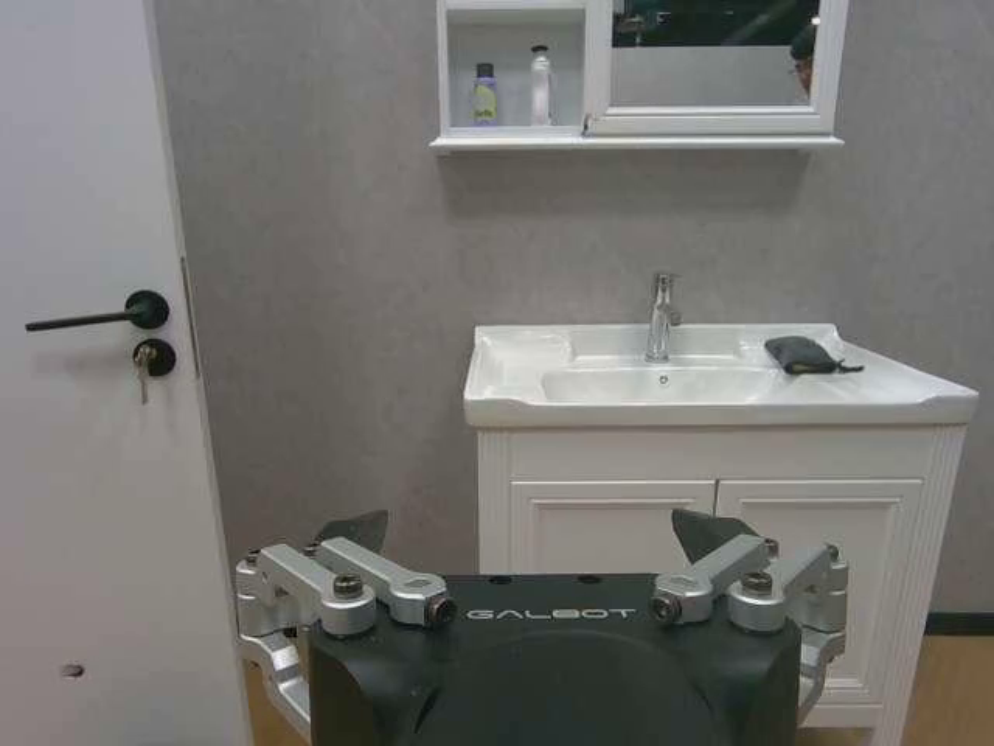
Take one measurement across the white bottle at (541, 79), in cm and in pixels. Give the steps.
Physical size ≈ 14.8 cm
Edges: (541, 45), (541, 125)
Size in pixels = 125 − 45 = 80 px
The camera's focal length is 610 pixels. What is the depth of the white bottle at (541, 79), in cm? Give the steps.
Depth = focal length × physical size / size in pixels = 610 × 14.8 / 80 = 112.8 cm
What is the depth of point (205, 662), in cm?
98.5
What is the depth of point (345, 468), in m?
1.477
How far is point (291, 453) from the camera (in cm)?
147.0
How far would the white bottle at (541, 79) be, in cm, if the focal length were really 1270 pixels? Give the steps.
Depth = focal length × physical size / size in pixels = 1270 × 14.8 / 80 = 234.9 cm
